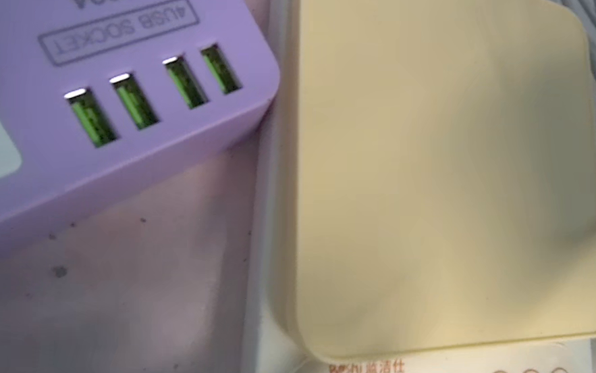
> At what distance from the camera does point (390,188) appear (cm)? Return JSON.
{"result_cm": 13.1}
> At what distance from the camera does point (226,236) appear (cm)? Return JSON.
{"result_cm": 14.6}
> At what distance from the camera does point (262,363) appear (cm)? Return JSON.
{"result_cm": 12.5}
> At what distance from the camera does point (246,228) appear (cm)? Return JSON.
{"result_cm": 14.8}
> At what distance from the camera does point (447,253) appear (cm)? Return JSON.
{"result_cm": 13.3}
